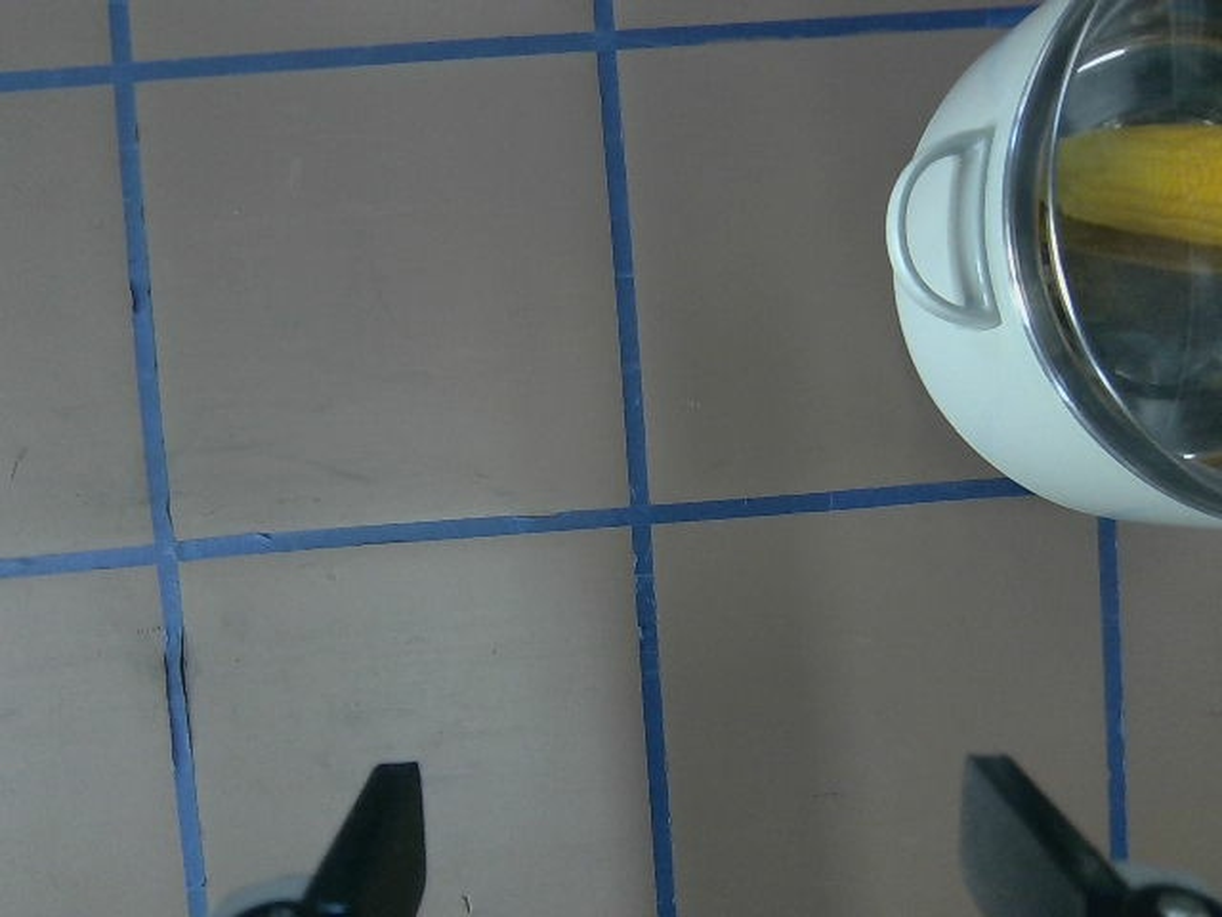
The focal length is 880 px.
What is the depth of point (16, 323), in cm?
43.8
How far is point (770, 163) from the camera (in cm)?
44.3
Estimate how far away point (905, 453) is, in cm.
45.0
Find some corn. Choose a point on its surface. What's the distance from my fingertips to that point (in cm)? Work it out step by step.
Where the fingertips would meet: pixel (684, 779), depth: about 16.0 cm
Corn: pixel (1148, 180), depth: about 35.9 cm
Ahead = object depth - fingertip depth = 35.9 - 16.0 = 19.9 cm
Right of the fingertips: about 20.4 cm
Down from the fingertips: about -17.1 cm
Total distance = sqrt(ahead^2 + right^2 + down^2) = sqrt(19.9^2 + 20.4^2 + (-17.1)^2) = 33.2 cm
